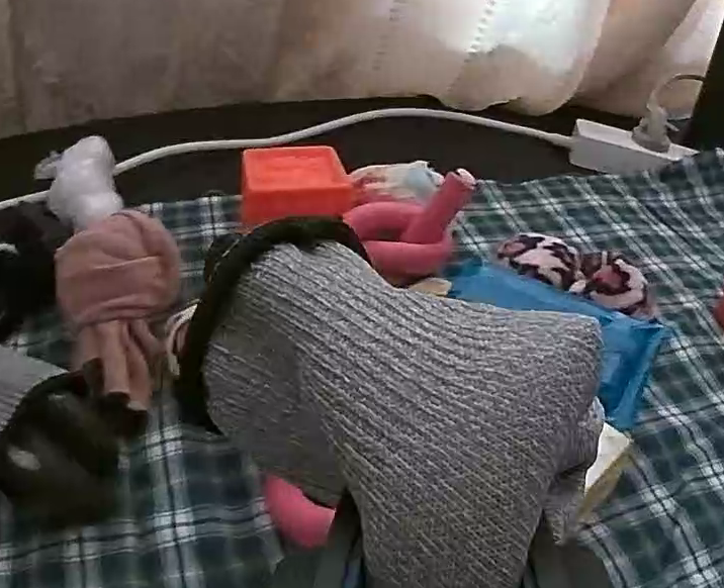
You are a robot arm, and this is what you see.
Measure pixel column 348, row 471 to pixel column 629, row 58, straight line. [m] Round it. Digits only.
0.51
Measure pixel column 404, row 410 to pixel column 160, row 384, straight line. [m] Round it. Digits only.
0.18
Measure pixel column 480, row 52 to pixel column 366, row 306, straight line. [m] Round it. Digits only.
0.39
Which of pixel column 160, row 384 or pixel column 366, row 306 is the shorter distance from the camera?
pixel column 366, row 306
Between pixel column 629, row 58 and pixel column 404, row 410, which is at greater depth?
pixel column 629, row 58
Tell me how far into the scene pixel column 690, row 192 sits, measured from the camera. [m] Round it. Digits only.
0.42
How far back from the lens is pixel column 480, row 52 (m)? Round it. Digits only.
0.44
